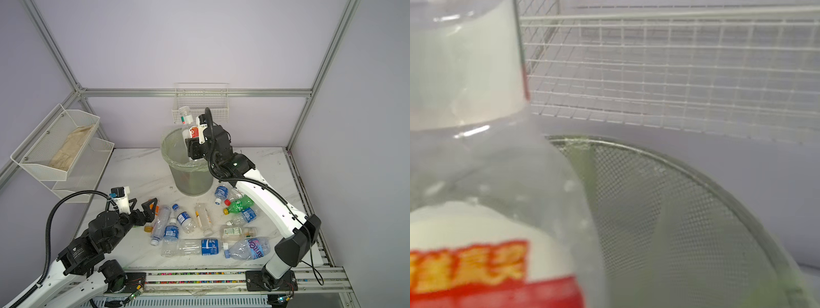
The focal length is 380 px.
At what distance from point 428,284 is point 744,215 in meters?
0.251

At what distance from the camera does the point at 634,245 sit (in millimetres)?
374

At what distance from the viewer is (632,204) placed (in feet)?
1.148

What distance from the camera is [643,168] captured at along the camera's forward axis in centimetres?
32.6

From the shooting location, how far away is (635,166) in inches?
12.94

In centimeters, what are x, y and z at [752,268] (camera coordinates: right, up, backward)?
(7.7, -6.5, -26.9)

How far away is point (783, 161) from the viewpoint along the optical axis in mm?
513

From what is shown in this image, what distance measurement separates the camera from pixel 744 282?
0.276 meters

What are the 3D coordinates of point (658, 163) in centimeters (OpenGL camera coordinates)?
(2.9, -0.8, -31.8)

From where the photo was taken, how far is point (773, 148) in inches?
19.86

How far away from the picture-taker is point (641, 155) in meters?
0.322

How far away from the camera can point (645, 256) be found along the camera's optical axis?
14.60 inches

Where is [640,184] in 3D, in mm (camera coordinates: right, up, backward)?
(17, -23, -334)
